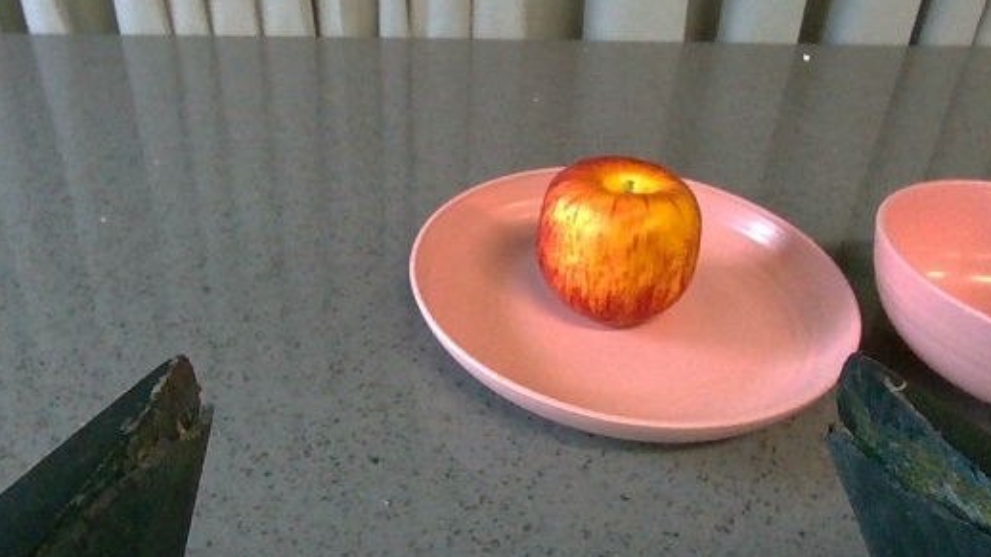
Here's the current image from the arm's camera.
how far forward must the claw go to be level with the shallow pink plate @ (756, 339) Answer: 182 millimeters
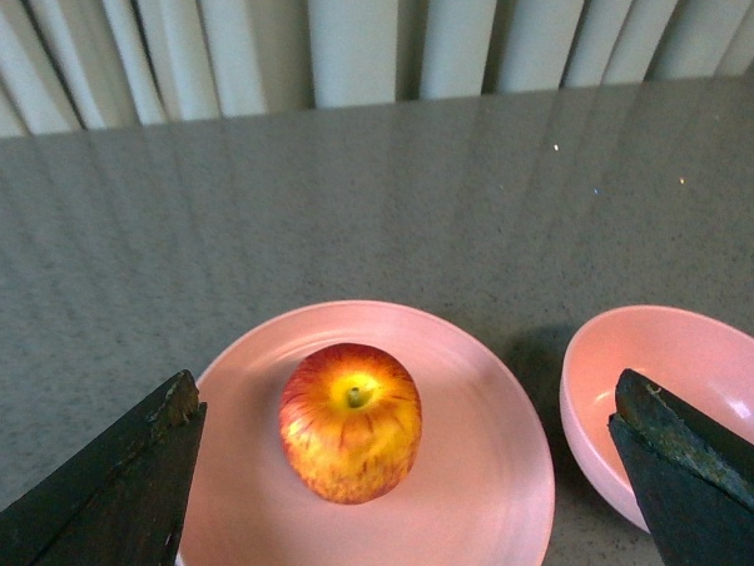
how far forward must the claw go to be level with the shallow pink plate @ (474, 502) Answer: 84 millimeters
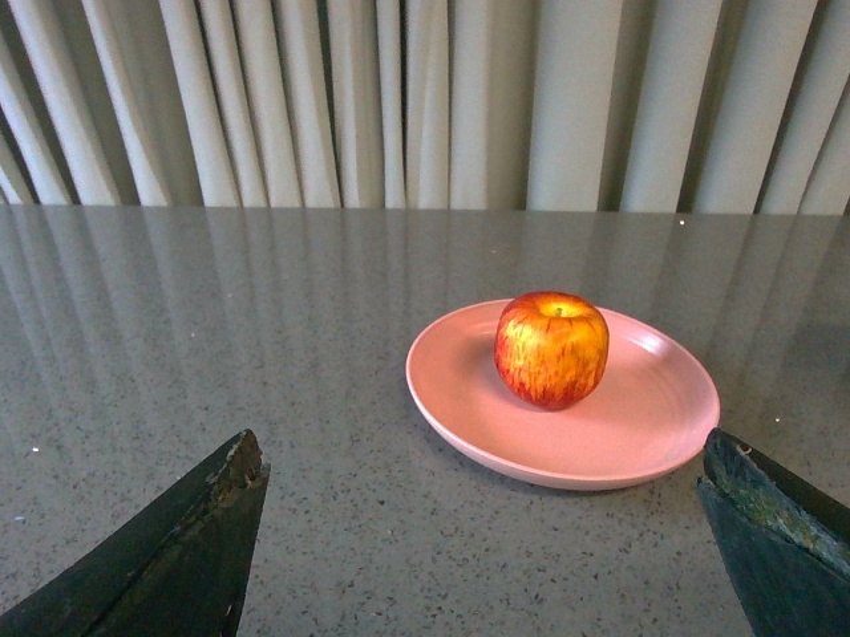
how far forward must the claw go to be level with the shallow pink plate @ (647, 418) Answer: 181 millimeters
